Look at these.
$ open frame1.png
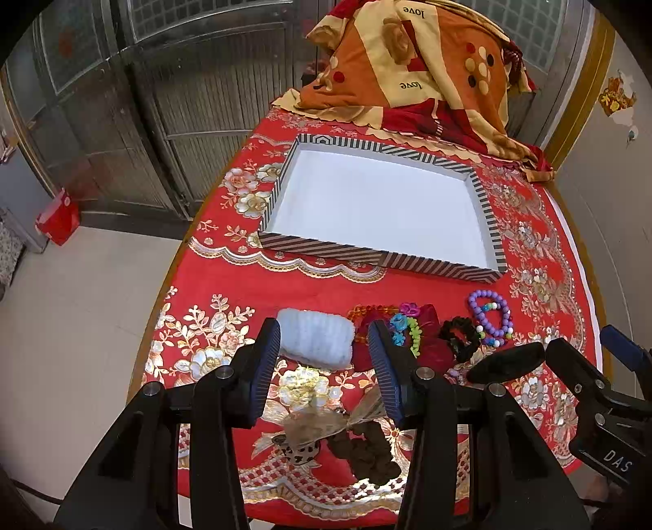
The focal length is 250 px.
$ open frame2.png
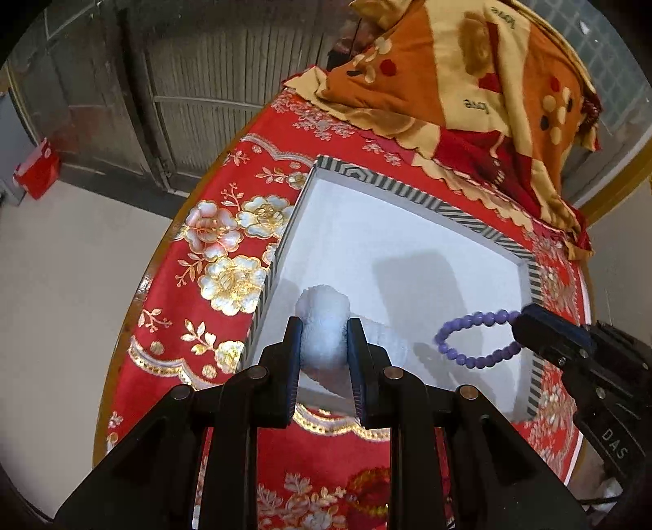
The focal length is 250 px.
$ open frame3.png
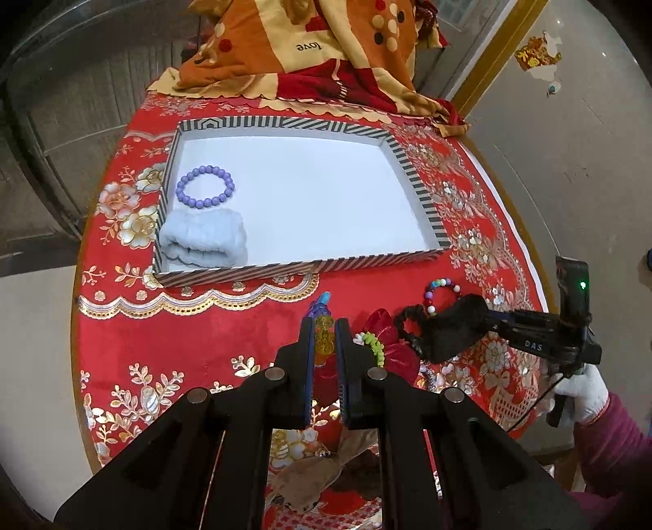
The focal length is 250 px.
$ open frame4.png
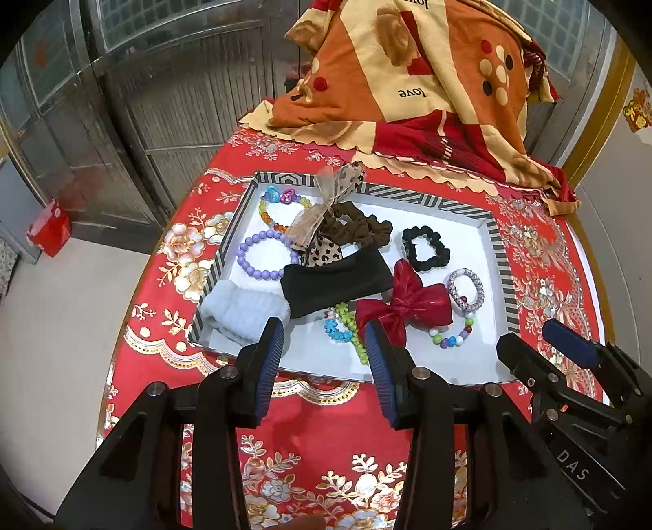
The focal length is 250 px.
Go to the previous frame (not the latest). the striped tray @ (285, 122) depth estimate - 31.7cm.
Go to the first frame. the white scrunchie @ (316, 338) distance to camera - 22.7cm.
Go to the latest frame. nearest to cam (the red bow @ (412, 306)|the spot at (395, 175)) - The red bow @ (412, 306).
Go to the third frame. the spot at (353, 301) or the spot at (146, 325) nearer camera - The spot at (146, 325).
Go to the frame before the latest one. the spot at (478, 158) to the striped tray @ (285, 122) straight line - 53.1cm.
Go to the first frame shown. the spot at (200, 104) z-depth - 74.8cm.
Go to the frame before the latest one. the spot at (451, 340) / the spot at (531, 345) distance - 9.4cm.
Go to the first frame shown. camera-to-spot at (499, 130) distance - 47.5cm.
